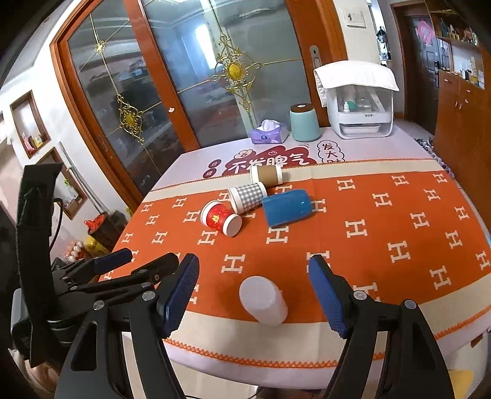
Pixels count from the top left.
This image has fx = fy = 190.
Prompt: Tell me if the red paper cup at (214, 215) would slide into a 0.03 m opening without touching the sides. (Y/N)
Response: N

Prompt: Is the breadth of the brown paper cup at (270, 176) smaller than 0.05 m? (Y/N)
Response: N

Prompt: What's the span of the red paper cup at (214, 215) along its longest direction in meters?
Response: About 0.101 m

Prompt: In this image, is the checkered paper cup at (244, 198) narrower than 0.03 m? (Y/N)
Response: N

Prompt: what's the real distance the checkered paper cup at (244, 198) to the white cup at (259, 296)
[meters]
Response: About 0.262 m

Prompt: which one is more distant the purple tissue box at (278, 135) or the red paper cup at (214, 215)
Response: The purple tissue box

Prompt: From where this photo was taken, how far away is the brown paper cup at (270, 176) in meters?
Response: About 0.503 m

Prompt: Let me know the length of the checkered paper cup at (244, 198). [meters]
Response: About 0.093 m

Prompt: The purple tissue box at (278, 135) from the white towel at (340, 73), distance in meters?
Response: About 0.354 m

